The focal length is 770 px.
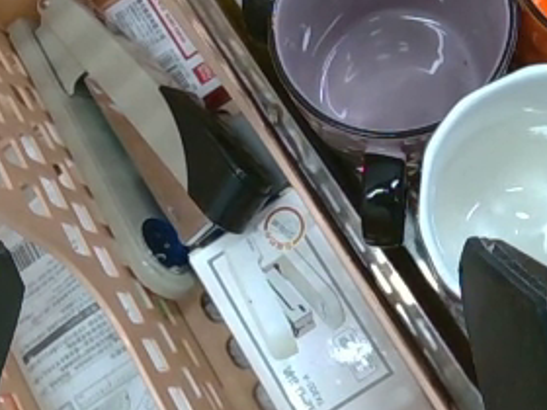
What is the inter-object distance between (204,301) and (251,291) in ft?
0.138

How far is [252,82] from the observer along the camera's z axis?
1.183 ft

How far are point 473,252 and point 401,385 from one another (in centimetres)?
16.0

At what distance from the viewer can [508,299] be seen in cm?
12.3

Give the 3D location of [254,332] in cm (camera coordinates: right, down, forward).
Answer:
(-0.7, 5.1, 31.1)

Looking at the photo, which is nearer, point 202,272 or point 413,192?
point 413,192

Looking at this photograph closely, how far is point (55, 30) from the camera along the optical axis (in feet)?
1.137

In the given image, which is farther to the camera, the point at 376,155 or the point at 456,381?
the point at 456,381

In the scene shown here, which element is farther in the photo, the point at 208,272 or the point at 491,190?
the point at 208,272

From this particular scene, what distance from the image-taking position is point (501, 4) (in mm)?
273

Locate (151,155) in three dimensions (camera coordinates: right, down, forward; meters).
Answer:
(-0.052, -0.021, 0.325)

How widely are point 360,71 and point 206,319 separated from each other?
0.133 meters

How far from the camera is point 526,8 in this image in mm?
266

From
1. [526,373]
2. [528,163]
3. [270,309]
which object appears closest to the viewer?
[526,373]

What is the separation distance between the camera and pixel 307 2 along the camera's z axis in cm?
30.2

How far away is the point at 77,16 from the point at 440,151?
18.9 centimetres

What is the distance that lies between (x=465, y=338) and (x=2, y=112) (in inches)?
8.24

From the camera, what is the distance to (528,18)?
26.9 centimetres

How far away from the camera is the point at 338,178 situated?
1.128 feet

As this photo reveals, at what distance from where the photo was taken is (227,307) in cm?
31.5

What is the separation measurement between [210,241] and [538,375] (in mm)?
220

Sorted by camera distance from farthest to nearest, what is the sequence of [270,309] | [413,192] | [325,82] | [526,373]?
1. [325,82]
2. [270,309]
3. [413,192]
4. [526,373]

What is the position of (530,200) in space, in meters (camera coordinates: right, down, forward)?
(0.092, -0.002, 0.274)
